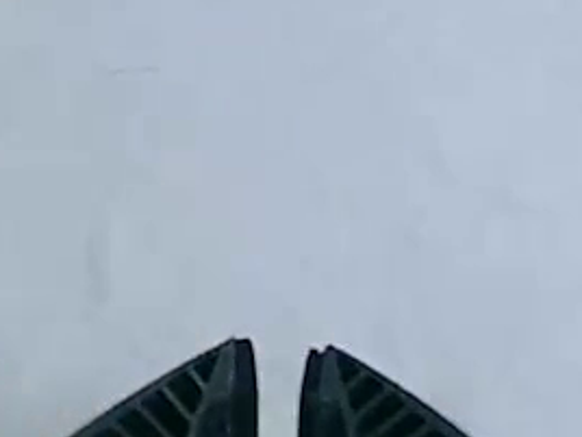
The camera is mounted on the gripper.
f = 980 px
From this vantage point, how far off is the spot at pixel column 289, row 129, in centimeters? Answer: 24.7
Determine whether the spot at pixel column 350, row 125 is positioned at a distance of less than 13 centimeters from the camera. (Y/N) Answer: N
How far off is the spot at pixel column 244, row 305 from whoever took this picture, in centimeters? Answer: 22.4
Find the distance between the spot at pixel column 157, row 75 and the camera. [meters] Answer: 0.261
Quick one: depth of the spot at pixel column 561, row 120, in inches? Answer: 9.4
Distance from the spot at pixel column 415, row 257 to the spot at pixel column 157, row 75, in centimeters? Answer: 8.7
